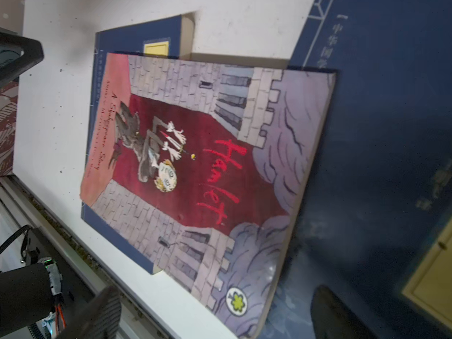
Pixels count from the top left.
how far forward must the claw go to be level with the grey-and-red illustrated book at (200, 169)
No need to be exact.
Looks like 3 in.

